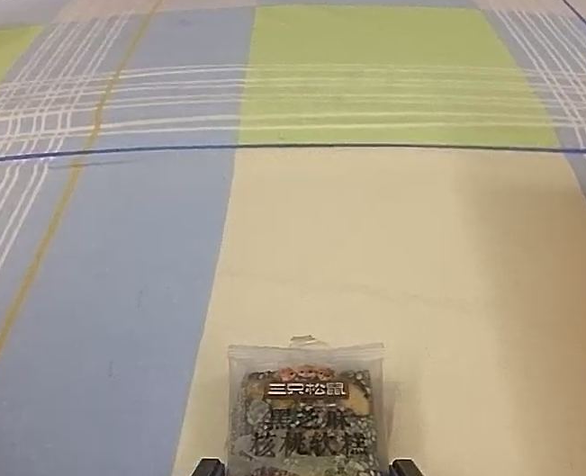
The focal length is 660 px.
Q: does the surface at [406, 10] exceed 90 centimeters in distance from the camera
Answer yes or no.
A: no
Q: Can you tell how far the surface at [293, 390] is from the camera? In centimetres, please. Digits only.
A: 14.9
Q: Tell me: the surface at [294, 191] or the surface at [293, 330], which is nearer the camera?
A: surface at [293, 330]
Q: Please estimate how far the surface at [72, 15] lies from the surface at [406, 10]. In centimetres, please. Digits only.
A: 23.0
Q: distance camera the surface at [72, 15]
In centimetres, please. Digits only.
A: 44.4
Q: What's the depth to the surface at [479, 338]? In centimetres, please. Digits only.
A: 20.6
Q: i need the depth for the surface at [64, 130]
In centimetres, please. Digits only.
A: 31.7
